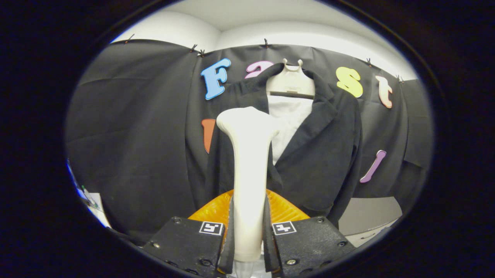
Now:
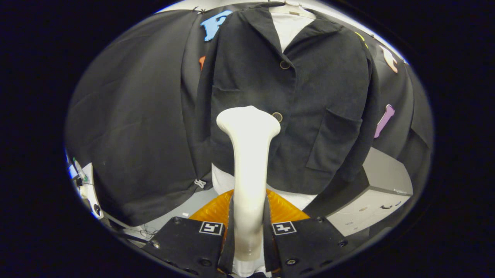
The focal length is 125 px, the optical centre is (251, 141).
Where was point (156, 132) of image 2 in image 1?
[163, 186]
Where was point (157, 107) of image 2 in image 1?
[164, 164]
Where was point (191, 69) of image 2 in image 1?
[194, 131]
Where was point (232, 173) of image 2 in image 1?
hidden
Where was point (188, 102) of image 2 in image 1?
[193, 162]
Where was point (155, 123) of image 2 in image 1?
[163, 179]
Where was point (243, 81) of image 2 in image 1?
hidden
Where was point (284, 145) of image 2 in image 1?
hidden
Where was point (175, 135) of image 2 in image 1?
[181, 190]
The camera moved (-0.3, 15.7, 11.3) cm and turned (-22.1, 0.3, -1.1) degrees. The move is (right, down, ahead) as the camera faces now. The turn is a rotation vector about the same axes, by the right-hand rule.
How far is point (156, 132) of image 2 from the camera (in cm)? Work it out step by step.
In image 1: (163, 186)
Lens distortion: too large to triangulate
Depth by eye ~ 68.7 cm
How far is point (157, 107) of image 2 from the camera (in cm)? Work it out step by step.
In image 1: (164, 164)
Lens distortion: too large to triangulate
Depth by eye ~ 61.8 cm
